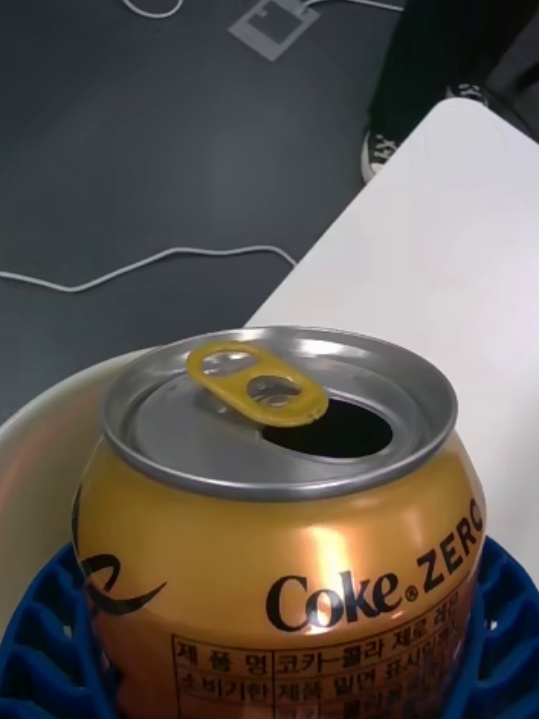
1. What's the camera depth reading for the spot at pixel (164, 249)?
(A) 1.36 metres
(B) 2.32 metres
A
2. Determine whether the spot at pixel (321, 325) is positioned farther from the camera than the spot at pixel (251, 75).
(A) No
(B) Yes
A
3. please estimate depth for the spot at pixel (183, 122)
(A) 1.48 metres
(B) 0.70 metres
A
4. Along the viewing direction, how far away is the spot at pixel (347, 92)?
(A) 0.85 metres
(B) 1.57 metres
B
5. how far apart the spot at pixel (251, 75) and the spot at pixel (17, 159)
(A) 0.63 metres
(B) 0.29 metres
A
6. Find the depth of the spot at pixel (394, 98).
(A) 7.93 metres
(B) 1.35 metres
(C) 4.40 metres
(D) 2.44 metres
B
